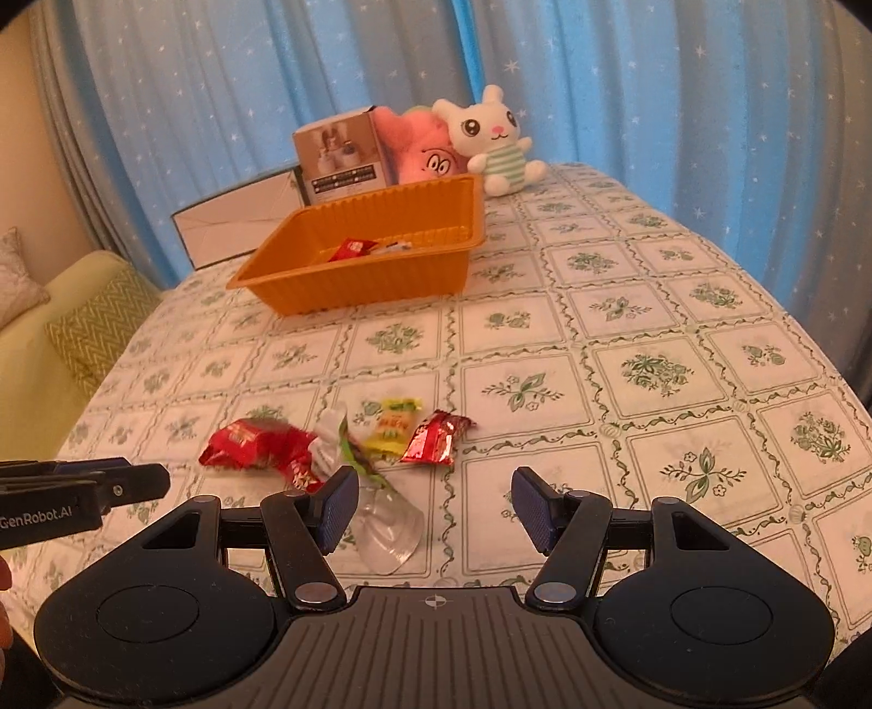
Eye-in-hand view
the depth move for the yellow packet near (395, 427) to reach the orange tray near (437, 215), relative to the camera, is farther
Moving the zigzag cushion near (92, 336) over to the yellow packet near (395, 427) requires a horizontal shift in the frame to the right.
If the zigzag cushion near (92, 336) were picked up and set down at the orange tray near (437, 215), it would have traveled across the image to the right.
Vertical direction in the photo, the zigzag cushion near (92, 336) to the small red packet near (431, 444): down.
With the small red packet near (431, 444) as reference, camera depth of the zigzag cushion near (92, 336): farther.
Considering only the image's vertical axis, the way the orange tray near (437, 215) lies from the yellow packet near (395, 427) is up.
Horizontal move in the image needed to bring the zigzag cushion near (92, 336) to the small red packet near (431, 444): right.
